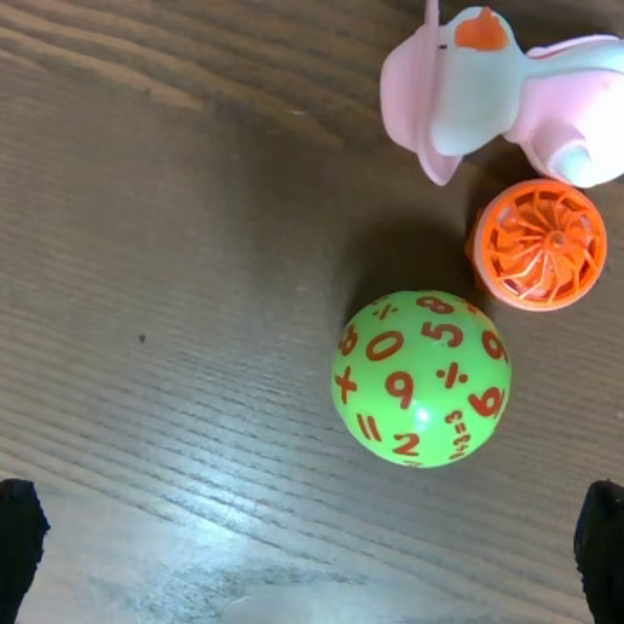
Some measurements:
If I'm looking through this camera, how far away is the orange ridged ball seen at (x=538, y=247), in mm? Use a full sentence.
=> The camera sees the orange ridged ball seen at (x=538, y=247) at a depth of 218 millimetres.
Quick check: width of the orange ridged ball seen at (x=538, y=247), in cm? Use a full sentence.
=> The real width of the orange ridged ball seen at (x=538, y=247) is roughly 5.2 centimetres.
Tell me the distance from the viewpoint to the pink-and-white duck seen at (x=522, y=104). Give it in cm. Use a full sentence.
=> The pink-and-white duck seen at (x=522, y=104) is at a depth of 20.3 centimetres.
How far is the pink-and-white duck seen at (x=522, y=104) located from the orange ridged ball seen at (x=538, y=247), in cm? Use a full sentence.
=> The direct distance between the pink-and-white duck seen at (x=522, y=104) and the orange ridged ball seen at (x=538, y=247) works out to 5.3 centimetres.
